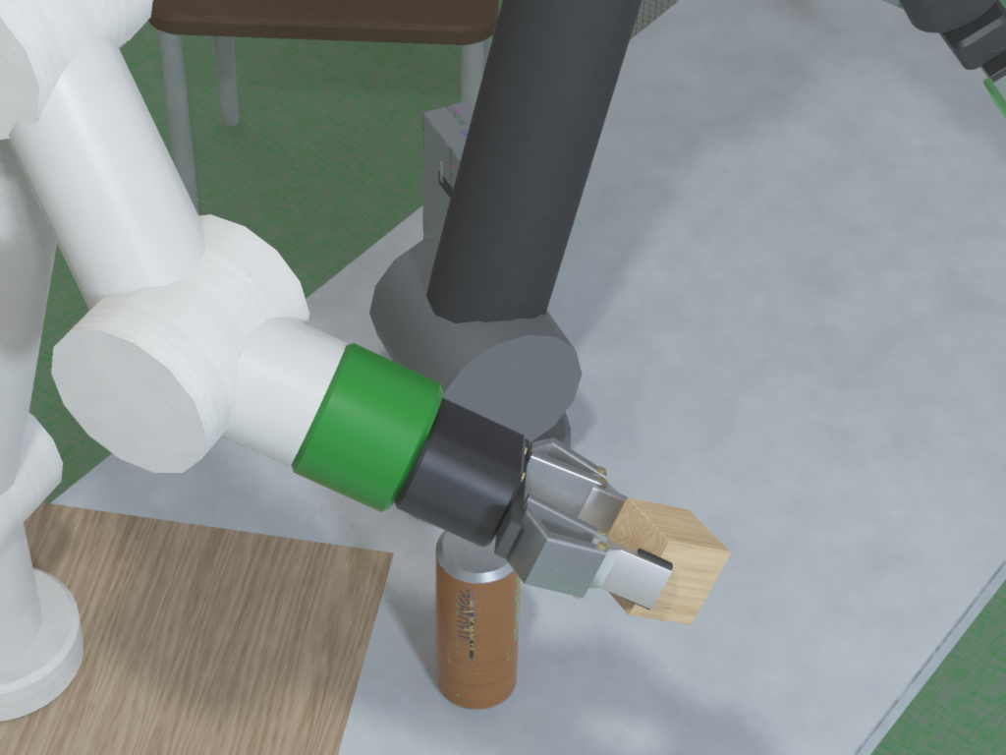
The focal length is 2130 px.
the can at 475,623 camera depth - 1.3 m.
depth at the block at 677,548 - 1.0 m.
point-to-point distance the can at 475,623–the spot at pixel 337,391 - 0.4 m.
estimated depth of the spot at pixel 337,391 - 1.0 m.
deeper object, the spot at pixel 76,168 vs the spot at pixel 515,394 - The spot at pixel 515,394.
